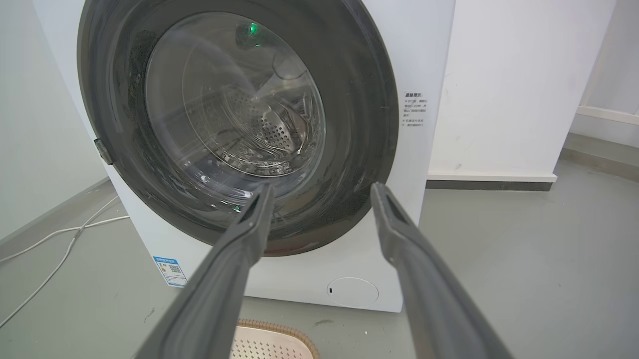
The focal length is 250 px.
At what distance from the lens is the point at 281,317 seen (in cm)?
60.0

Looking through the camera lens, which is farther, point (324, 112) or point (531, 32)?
point (531, 32)

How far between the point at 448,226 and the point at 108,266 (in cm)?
114.2

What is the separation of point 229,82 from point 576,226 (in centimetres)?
110.4

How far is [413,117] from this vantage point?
34.0cm

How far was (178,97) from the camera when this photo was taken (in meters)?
0.424

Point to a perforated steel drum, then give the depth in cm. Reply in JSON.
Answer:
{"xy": [259, 129], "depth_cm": 44.5}

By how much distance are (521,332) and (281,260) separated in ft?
1.799

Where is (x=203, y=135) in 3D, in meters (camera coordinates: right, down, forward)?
(-0.216, -0.080, 0.469)

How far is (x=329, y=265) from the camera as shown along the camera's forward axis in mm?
520

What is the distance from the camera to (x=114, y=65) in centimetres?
35.9

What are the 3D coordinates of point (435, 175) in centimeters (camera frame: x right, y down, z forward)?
(48.3, -0.9, 100.0)

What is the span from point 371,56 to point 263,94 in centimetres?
19.6

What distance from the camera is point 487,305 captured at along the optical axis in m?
0.573

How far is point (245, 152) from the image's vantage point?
18.76 inches

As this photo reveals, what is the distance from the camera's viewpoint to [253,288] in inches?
24.27

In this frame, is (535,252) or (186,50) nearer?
(186,50)

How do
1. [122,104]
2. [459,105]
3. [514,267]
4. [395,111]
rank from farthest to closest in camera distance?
[459,105], [514,267], [122,104], [395,111]
